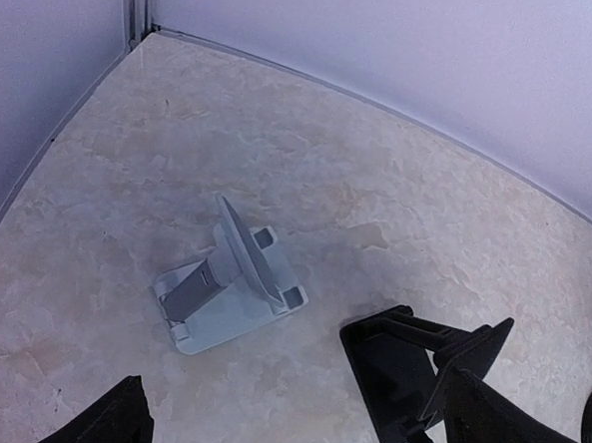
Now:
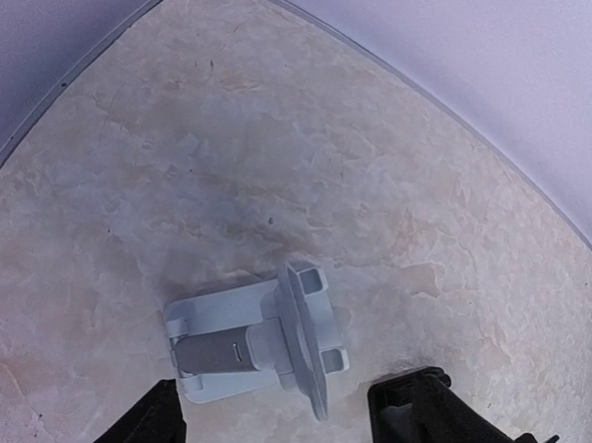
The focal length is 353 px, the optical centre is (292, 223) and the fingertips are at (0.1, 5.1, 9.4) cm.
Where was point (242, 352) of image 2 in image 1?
[207, 276]
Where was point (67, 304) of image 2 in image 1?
[76, 293]
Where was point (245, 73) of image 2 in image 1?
[194, 104]
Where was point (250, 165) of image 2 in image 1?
[207, 169]
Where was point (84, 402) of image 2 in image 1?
[96, 371]
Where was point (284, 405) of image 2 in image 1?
[265, 351]
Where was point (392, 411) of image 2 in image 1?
[365, 346]
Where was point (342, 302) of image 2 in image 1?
[300, 261]
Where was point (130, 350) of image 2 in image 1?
[130, 321]
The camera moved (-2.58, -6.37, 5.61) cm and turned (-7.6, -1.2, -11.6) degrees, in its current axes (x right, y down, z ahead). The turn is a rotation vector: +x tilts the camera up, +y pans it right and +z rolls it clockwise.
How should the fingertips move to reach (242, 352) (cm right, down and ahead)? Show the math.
Same point in image 1: (207, 276)
Lens distortion: small
With the camera's turn undone = (207, 276) rotated by (7.6, 1.2, 11.6) degrees = (211, 212)
Parallax in y = 212 − 352 = -140 px
Pixels from centre = 212 − 223 = -11 px
Depth = (focal length × move down − pixels from centre × move ahead) ÷ parallax = (353 × (-6.37) − (-11) × 5.61) ÷ (-140) = (-2248.61 − (-61.71)) ÷ (-140) = -2186.9 ÷ (-140) = 15.6 cm
Right of the camera ≈ -2.4 cm
Down from the camera ≈ 6.0 cm
From the fingertips = (right, down, depth) − fingertips = (-2.4, 6.0, 15.6) − (0.1, 5.1, 9.4) = (-2.5, 0.9, 6.2) cm
Between the fingers? no
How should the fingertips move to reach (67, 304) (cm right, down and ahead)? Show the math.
Same point in image 1: (76, 293)
Lens distortion: too large to triangulate
Depth by eye ≈ 19.0 cm
Right of the camera ≈ -14.4 cm
Down from the camera ≈ 5.2 cm
From the fingertips = (right, down, depth) − fingertips = (-14.4, 5.2, 19.0) − (0.1, 5.1, 9.4) = (-14.5, 0.1, 9.6) cm
Between the fingers? no
